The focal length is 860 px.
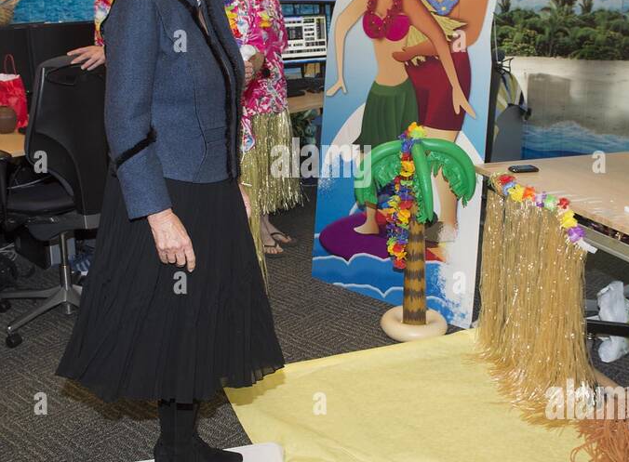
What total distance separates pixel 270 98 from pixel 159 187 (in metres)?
2.68

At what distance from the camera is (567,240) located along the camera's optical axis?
8.89ft

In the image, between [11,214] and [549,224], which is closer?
[549,224]

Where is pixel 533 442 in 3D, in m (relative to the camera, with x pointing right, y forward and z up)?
(0.70, 2.76, -0.68)

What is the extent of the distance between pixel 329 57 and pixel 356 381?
4.94 ft

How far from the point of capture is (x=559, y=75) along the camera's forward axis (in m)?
6.12

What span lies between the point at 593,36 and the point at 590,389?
3601 mm

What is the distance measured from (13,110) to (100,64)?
89 centimetres

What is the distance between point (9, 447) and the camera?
2.78m

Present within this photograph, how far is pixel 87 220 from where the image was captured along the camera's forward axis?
3.39 meters

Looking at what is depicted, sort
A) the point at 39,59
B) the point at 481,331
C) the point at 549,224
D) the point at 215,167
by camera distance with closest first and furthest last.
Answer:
1. the point at 215,167
2. the point at 549,224
3. the point at 481,331
4. the point at 39,59

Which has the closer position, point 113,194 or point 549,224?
point 113,194

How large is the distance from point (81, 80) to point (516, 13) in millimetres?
3895

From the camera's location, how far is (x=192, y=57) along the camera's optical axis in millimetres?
1885

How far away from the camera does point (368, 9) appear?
12.0 ft

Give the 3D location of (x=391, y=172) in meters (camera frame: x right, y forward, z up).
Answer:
(0.30, 3.38, 0.23)

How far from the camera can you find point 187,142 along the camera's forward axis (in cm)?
194

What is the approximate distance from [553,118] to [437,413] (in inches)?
152

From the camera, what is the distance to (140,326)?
79.7 inches

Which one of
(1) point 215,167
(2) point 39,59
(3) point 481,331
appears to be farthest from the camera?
(2) point 39,59

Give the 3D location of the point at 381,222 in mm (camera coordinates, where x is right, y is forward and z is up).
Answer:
(302, 3875, 39)

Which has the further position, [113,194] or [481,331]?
[481,331]

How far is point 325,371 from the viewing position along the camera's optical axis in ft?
10.6
